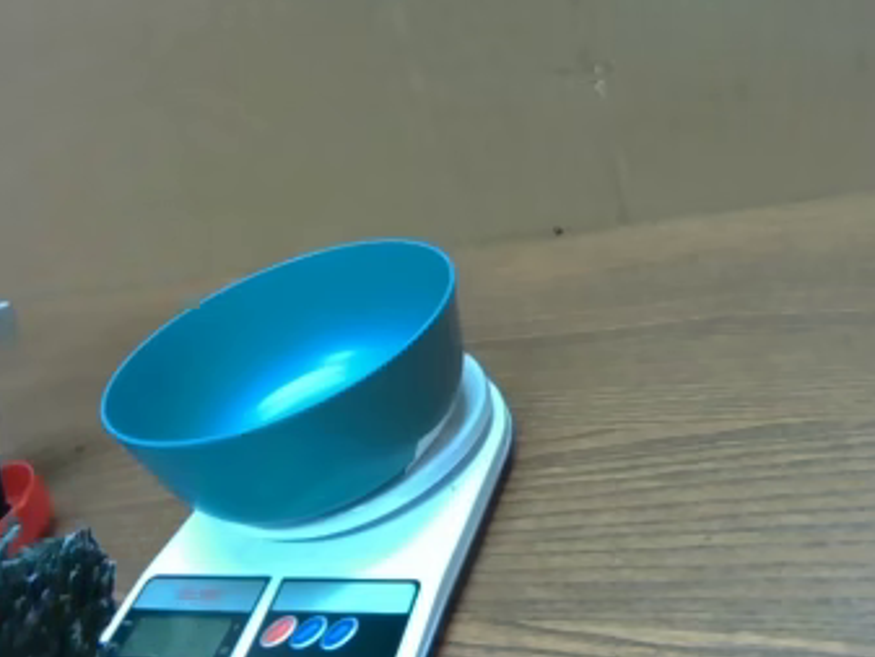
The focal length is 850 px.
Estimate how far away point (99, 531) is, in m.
0.469
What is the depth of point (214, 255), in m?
0.789
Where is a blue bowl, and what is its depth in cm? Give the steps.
Position in the image: (286, 421)
Edge pixels: (146, 466), (455, 312)
Apparent size = √((455 - 146)² + (466 - 312)²) = 345 px
Physical size ≈ 13.7 cm
Depth = focal length × physical size / apparent size = 850 × 13.7 / 345 = 33.8 cm
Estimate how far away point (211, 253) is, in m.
0.789
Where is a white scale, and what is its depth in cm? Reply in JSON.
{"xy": [268, 637], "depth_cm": 33.4}
